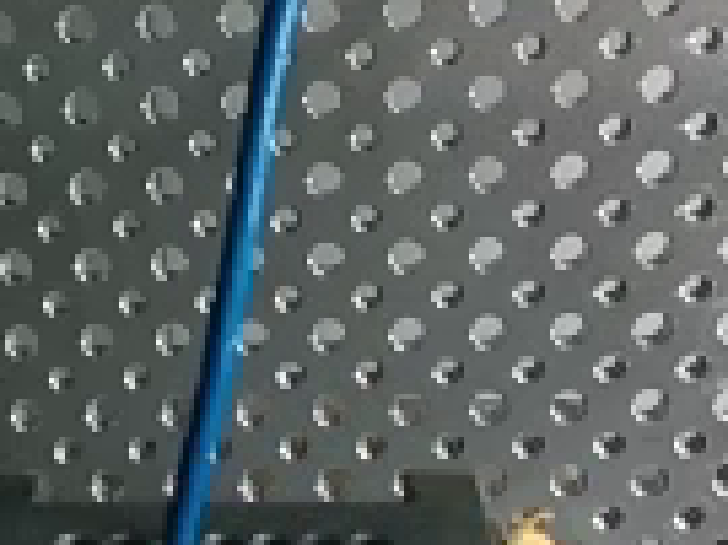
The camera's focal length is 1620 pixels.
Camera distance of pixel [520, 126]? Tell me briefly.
Somewhere near 40.6 centimetres.
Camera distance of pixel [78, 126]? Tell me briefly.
Somewhere near 40.2 centimetres.
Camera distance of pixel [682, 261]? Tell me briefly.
Somewhere near 41.0 centimetres.
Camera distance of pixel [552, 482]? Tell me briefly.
Somewhere near 42.6 centimetres.
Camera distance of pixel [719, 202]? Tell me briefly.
Somewhere near 40.7 centimetres.
